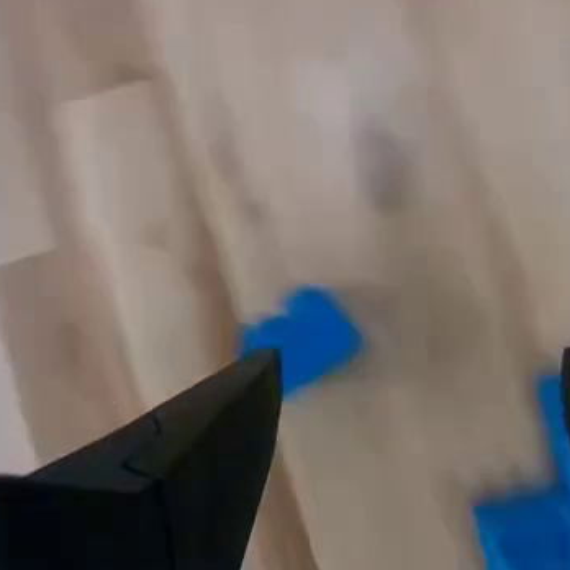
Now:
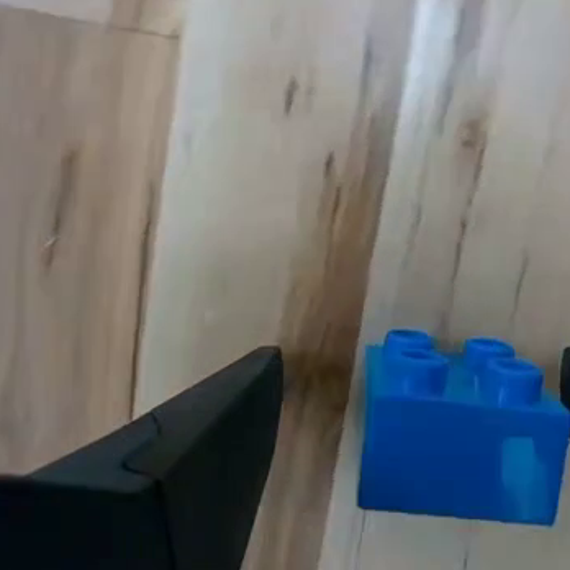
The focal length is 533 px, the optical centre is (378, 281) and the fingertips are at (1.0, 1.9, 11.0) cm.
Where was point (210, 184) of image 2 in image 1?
[140, 305]
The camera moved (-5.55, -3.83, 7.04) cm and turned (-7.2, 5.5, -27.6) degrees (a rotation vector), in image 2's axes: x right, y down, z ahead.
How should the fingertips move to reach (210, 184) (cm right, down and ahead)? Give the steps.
In image 1: (140, 305)
Lens distortion: small
Without the rotation = (140, 305) rotated by (7.2, -5.5, 27.6) degrees = (107, 107)
Disparity in x = 107 − 210 = -103 px
Pixels from centre = 107 − 378 = -271 px
Depth = (focal length × move right − pixels from centre × move ahead) ÷ disparity = (533 × (-5.55) − (-271) × 7.04) ÷ (-103) = (-2958.15 − (-1907.84)) ÷ (-103) = -1050.31 ÷ (-103) = 10.2 cm
Right of the camera = (x − centre x) × depth ÷ focal length = (210 − 378) × 10.2 ÷ 533 = -3.2 cm
Down from the camera = (y − centre y) × depth ÷ focal length = (184 − 281) × 10.2 ÷ 533 = -1.9 cm
From the fingertips = (right, down, depth) − fingertips = (-3.2, -1.9, 10.2) − (1.0, 1.9, 11.0) = (-4.2, -3.8, -0.8) cm
Is that point where the fingertips would close? no
